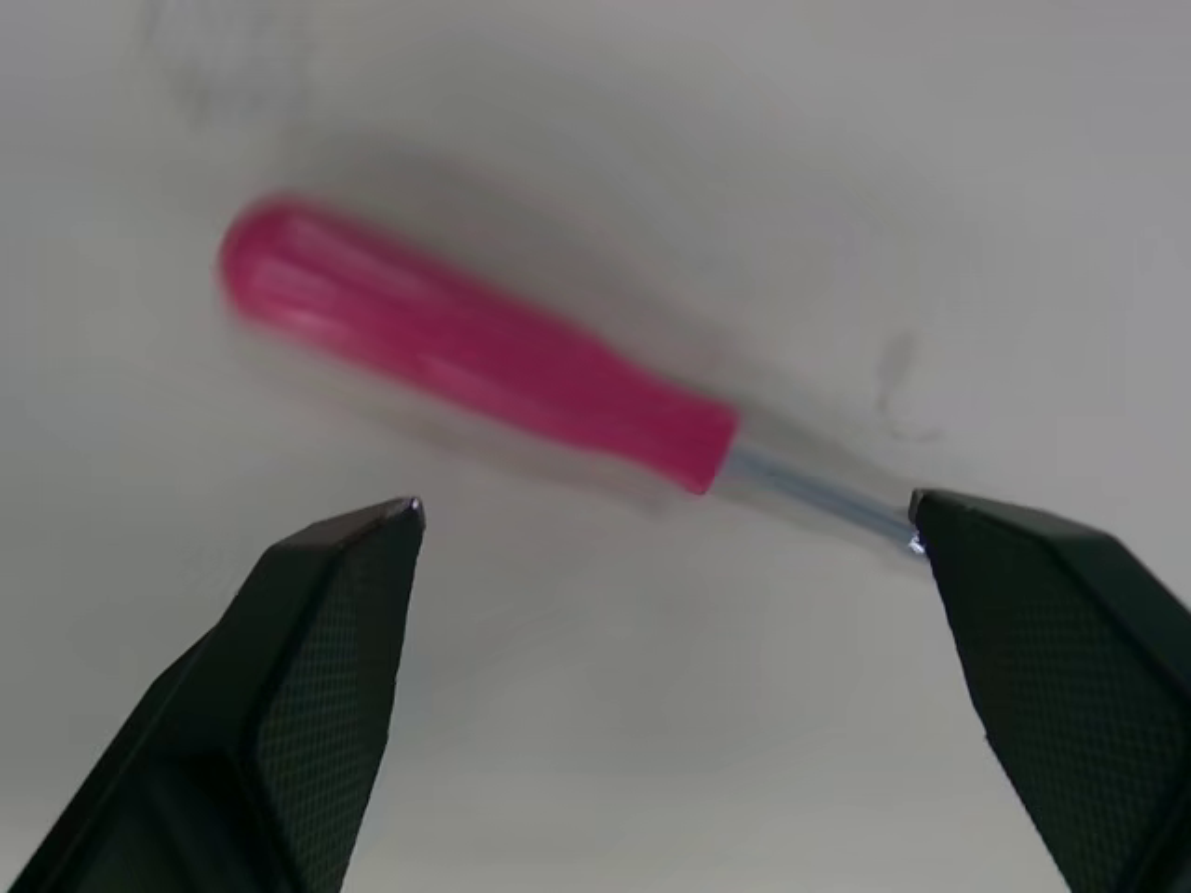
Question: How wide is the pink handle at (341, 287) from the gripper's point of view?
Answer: Approximately 20mm

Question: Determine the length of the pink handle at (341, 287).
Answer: Approximately 89mm

